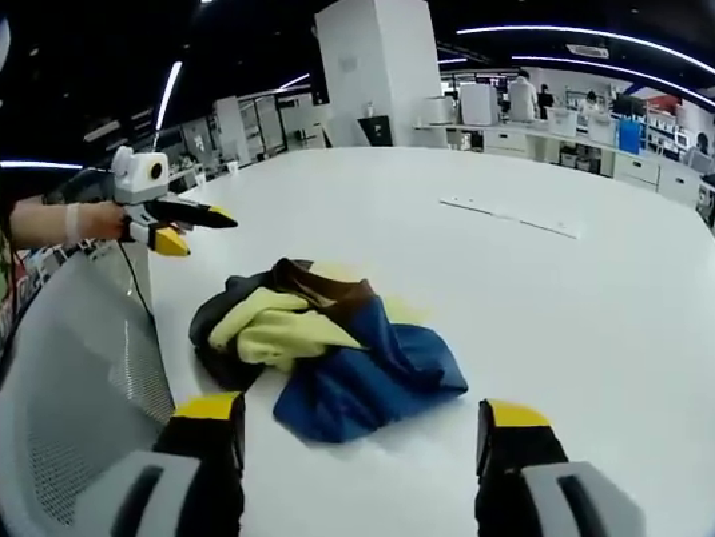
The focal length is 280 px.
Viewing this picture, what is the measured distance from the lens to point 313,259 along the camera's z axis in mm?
436

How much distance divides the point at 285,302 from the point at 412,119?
3161 mm

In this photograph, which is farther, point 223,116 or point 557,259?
point 223,116

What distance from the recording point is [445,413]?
192 mm

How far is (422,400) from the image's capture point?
0.598ft

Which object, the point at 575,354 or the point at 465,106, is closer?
the point at 575,354

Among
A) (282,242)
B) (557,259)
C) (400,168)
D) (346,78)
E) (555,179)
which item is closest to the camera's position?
(557,259)

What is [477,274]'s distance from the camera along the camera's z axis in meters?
0.34

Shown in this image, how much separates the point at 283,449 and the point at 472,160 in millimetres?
1005

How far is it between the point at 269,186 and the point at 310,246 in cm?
64.7

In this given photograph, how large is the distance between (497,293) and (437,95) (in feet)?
11.73

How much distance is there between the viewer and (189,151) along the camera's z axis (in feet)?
15.82

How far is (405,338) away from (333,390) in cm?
6.8

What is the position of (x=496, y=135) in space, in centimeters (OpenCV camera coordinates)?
(120.1, -114.8, 202.8)

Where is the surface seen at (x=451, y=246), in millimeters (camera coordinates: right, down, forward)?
(142, -33, 411)

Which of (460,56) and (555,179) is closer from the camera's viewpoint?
(555,179)

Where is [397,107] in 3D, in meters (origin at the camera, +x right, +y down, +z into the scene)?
(0.433, -1.735, 2.661)

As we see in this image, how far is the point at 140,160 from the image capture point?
0.27m

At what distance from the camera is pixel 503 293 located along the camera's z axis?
30.0 cm

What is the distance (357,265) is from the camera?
1.318ft

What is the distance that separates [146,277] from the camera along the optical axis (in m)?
0.50

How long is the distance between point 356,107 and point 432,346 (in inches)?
132.02

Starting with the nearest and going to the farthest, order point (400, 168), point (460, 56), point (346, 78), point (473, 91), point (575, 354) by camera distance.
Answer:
point (575, 354) < point (400, 168) < point (473, 91) < point (346, 78) < point (460, 56)
